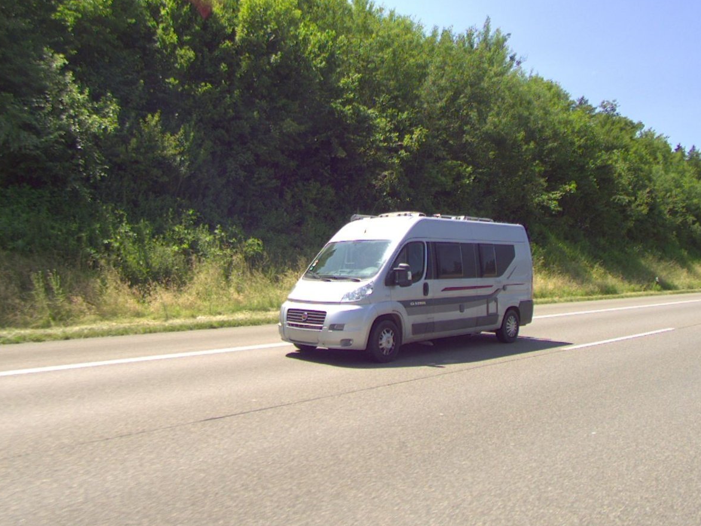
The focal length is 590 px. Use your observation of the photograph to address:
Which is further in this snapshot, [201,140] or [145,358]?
[201,140]

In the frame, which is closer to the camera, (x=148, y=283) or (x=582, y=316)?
(x=148, y=283)

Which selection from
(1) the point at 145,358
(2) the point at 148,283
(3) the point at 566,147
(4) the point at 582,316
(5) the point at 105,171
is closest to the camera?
(1) the point at 145,358

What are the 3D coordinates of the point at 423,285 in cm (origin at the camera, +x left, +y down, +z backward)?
(-123, 37, -1041)

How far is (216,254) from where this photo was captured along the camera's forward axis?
2086cm

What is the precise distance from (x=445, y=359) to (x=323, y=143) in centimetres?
2094

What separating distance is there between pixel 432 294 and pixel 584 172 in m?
40.3

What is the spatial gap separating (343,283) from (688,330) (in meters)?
9.81

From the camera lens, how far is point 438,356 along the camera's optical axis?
1002cm

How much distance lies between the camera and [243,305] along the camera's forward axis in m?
18.0

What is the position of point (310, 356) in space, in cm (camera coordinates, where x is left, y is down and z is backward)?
(68, 149, -977)

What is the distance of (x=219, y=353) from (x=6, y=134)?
38.4 feet

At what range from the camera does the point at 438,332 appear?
10792mm

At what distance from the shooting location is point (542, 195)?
44.8m

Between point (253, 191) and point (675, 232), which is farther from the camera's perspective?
point (675, 232)

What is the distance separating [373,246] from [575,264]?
3074 cm

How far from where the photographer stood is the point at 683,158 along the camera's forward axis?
75236 millimetres

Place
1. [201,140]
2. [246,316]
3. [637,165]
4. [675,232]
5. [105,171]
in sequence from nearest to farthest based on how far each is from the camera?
[246,316] < [105,171] < [201,140] < [637,165] < [675,232]

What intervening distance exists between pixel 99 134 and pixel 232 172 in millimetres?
5678

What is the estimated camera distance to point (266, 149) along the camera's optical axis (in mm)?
26145

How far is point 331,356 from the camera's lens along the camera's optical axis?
32.3 ft

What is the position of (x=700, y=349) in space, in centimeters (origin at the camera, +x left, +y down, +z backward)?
(-637, 153, -1171)

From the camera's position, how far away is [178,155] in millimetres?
22678
